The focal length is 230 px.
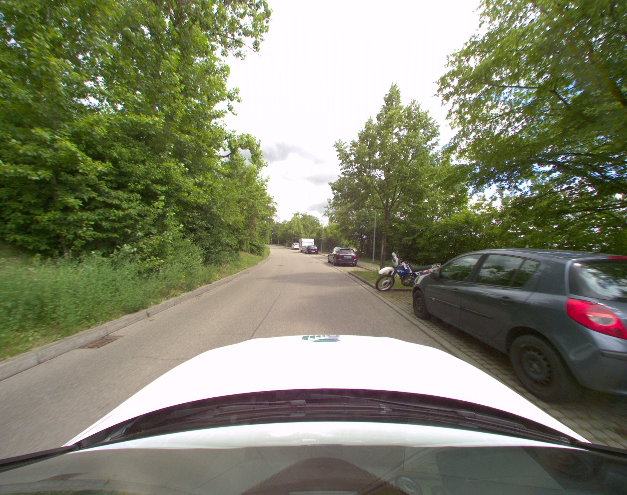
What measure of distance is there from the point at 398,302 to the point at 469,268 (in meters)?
3.07

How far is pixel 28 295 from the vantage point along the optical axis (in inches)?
135

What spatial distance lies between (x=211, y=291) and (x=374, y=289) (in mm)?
5666

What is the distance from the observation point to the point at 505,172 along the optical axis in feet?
21.9

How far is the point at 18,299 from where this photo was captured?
10.7ft

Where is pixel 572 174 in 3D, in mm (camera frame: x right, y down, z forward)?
(6419, -1780, 5913)

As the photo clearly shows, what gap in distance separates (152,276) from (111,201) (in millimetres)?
2047

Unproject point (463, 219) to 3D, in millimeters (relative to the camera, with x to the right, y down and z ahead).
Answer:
(8851, -1584, 14288)

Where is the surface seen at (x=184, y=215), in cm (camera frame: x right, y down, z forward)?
(-460, -104, 810)

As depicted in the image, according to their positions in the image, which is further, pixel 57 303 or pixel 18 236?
pixel 18 236

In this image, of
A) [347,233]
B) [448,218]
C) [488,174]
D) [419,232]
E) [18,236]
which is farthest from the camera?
[347,233]

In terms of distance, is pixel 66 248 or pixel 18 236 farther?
pixel 66 248

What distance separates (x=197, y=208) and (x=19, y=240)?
5.98 metres

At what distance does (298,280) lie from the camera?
1085 centimetres

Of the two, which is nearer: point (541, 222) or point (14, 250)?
point (14, 250)

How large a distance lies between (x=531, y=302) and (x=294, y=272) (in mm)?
11916

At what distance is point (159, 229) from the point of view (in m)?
6.78

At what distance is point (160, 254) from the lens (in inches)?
272

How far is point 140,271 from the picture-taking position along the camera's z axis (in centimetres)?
594

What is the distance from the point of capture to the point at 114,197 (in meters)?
5.52

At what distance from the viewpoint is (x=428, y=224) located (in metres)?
15.9

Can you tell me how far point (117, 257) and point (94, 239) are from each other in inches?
22.6

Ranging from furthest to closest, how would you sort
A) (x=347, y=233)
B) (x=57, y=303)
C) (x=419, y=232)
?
(x=347, y=233) → (x=419, y=232) → (x=57, y=303)
